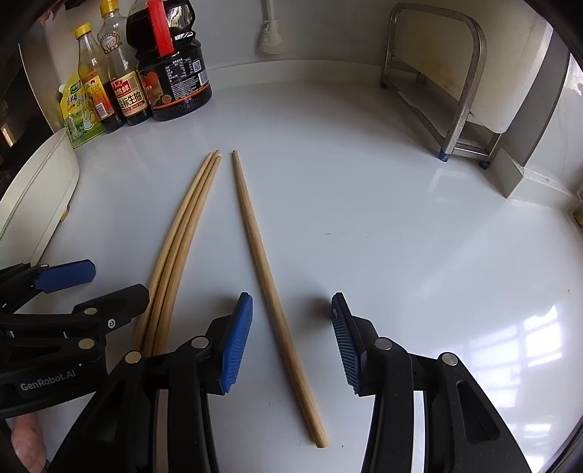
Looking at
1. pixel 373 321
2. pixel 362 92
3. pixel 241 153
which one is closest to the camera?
pixel 373 321

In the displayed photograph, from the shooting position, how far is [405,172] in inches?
7.37

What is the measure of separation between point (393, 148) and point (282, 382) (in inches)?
9.00

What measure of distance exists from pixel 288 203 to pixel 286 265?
0.051m

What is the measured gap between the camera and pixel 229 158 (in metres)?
0.205

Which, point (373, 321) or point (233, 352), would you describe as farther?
point (373, 321)

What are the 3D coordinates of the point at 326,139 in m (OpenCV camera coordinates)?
(0.035, -0.098, 0.214)

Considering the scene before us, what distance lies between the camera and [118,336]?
11.4 centimetres

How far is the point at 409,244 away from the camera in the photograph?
0.477ft

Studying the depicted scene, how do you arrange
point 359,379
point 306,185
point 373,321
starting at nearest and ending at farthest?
point 359,379 < point 373,321 < point 306,185

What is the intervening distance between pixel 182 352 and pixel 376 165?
0.656 feet

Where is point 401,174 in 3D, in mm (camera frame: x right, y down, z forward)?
(99, -57, 185)

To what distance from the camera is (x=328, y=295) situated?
12.9 centimetres

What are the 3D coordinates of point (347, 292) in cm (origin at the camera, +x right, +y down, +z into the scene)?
(3.3, 3.3, 13.0)

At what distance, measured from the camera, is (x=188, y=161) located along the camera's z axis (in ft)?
0.681

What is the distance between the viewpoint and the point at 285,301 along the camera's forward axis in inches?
5.05

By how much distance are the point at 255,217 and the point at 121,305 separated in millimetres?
108

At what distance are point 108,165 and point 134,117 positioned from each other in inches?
4.53

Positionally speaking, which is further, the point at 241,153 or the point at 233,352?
the point at 241,153

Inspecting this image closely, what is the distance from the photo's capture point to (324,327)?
11.9 centimetres

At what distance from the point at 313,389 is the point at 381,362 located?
0.053m

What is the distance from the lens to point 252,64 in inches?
11.65

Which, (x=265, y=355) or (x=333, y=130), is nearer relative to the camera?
(x=265, y=355)
